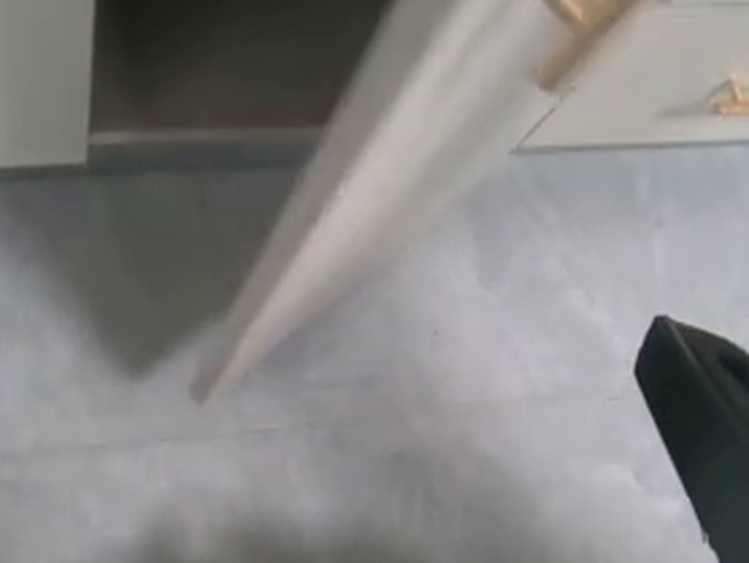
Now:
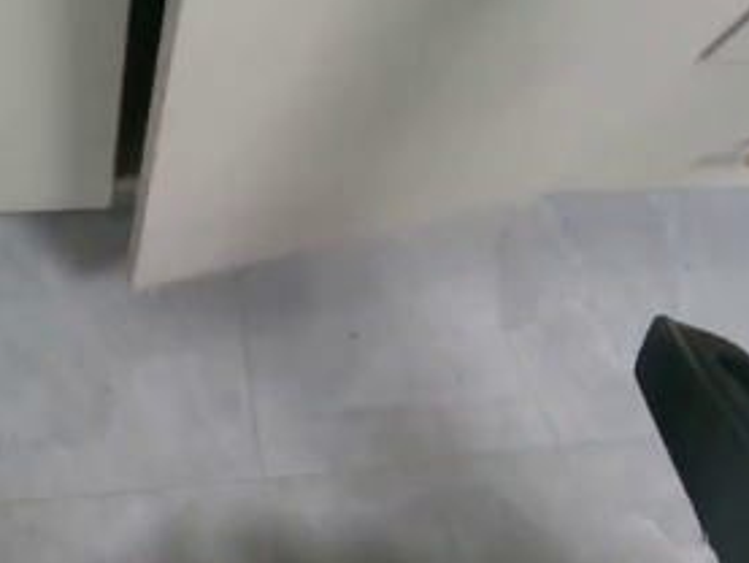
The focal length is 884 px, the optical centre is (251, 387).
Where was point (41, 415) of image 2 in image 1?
[23, 372]
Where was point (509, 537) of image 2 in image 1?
[488, 486]
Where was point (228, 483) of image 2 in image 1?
[210, 437]
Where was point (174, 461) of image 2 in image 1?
[156, 416]
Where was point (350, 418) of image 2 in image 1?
[329, 372]
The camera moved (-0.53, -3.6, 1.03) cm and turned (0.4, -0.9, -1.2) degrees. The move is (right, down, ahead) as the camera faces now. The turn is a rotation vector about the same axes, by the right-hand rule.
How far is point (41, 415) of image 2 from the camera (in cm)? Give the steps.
In image 1: (23, 372)
Lens distortion: small
With the camera's turn undone = (23, 372) rotated by (-0.4, 0.9, 1.2) degrees = (38, 374)
Parallax in y = 374 - 415 = -41 px
Pixels from centre = 374 - 387 = -13 px
Depth = (focal length * move down - pixels from centre * move ahead) / parallax = (884 * (-3.6) - (-13) * 1.03) / (-41) = (-3182.4 - (-13.39)) / (-41) = -3169.01 / (-41) = 77.3 cm
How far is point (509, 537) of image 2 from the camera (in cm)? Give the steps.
In image 1: (488, 486)
Lens distortion: small
With the camera's turn undone = (488, 486) rotated by (-0.4, 0.9, 1.2) degrees = (501, 498)
Parallax in y = 498 - 537 = -39 px
Pixels from centre = 498 - 387 = 111 px
Depth = (focal length * move down - pixels from centre * move ahead) / parallax = (884 * (-3.6) - 111 * 1.03) / (-39) = (-3182.4 - 114.33) / (-39) = -3296.73 / (-39) = 84.5 cm
